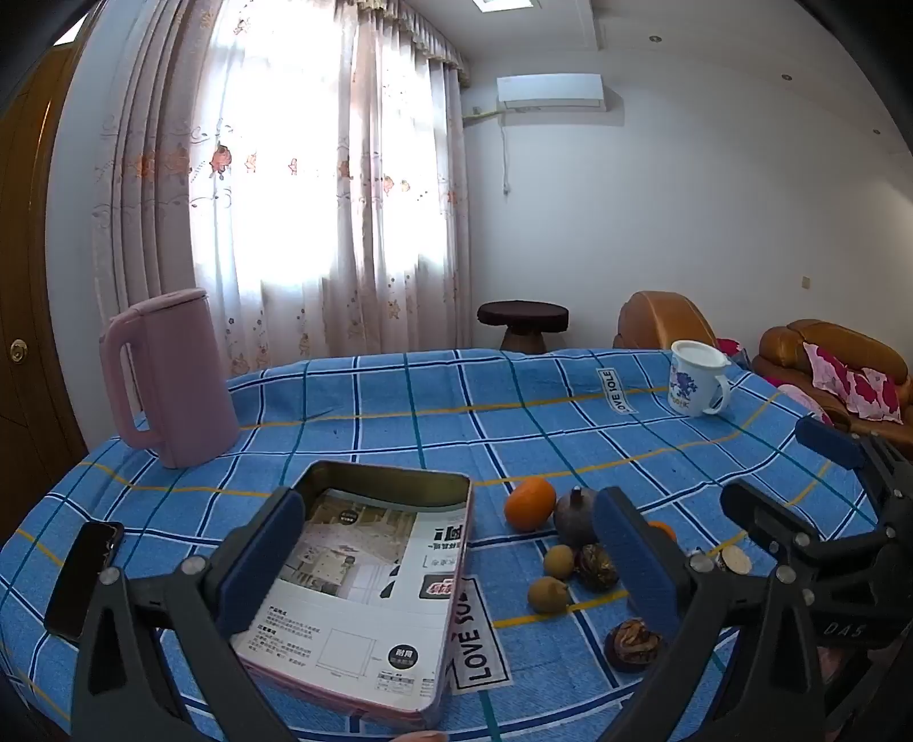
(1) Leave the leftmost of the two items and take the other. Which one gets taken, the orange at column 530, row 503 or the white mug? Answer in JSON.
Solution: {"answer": "the white mug"}
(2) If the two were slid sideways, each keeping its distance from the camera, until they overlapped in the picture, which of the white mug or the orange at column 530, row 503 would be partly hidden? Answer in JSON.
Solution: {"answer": "the white mug"}
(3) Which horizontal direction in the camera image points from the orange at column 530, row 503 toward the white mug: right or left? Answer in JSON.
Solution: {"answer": "right"}
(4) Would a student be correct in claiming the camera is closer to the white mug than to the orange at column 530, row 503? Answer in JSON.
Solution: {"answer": "no"}
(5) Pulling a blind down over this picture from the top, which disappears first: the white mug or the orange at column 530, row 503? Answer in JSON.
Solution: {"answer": "the white mug"}
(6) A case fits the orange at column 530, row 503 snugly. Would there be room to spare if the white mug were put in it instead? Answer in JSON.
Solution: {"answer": "no"}
